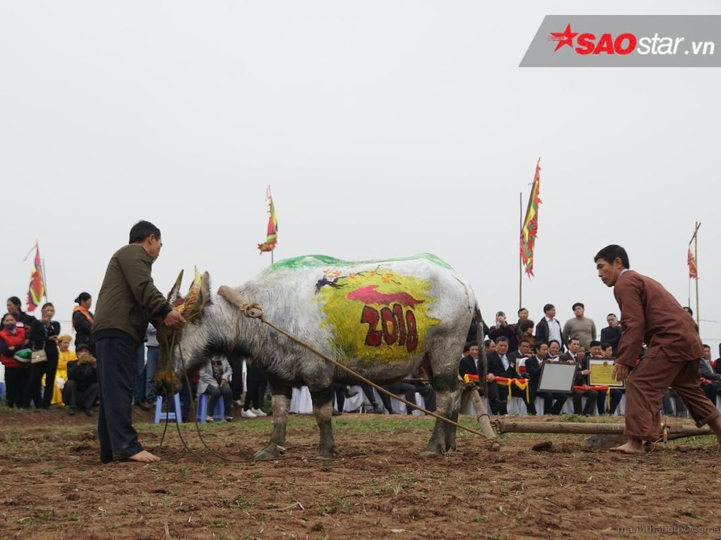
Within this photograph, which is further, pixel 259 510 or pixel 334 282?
pixel 334 282

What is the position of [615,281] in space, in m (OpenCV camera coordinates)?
(2.72, 0.12, 9.29)

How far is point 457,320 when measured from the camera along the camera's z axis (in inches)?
362

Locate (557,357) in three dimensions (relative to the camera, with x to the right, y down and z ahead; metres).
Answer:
(4.00, 1.78, 17.71)

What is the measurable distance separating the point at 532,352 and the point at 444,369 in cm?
964

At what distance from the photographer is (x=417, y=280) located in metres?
9.14

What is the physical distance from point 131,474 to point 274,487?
1.58 metres

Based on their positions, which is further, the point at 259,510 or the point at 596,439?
the point at 596,439

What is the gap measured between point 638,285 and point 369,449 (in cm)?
345

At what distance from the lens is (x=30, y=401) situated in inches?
615

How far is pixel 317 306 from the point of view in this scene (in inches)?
344

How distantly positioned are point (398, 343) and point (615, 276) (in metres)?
2.46

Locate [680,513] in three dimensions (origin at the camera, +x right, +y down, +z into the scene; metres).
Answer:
(1.98, 1.51, 5.41)

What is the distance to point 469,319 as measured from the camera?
936 centimetres

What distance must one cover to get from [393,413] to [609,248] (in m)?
10.0

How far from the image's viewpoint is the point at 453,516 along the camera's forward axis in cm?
538

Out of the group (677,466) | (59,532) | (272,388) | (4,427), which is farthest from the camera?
(4,427)

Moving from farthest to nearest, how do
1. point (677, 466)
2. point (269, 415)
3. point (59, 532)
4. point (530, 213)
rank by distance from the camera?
point (530, 213)
point (269, 415)
point (677, 466)
point (59, 532)

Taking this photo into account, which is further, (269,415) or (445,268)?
(269,415)

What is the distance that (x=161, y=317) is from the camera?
8578 mm

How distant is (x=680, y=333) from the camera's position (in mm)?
8711

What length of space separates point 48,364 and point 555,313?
10422 millimetres

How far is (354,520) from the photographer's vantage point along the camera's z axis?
5.31 meters
